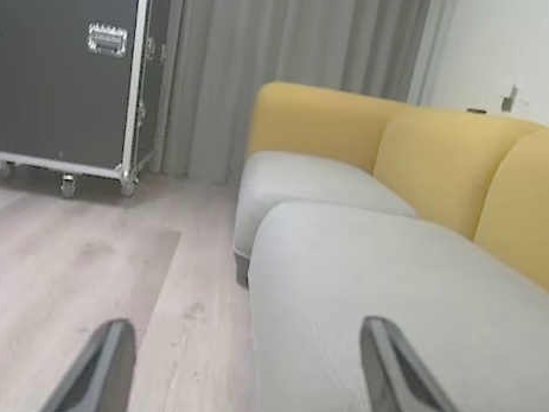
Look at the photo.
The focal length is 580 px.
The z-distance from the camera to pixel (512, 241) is 1.478 m.
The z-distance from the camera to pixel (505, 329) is 0.816 m.
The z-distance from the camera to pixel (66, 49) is 2.427 m.
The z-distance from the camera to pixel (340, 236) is 1.223 m.
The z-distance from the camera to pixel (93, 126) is 2.495 m.
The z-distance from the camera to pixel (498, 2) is 2.637 m.
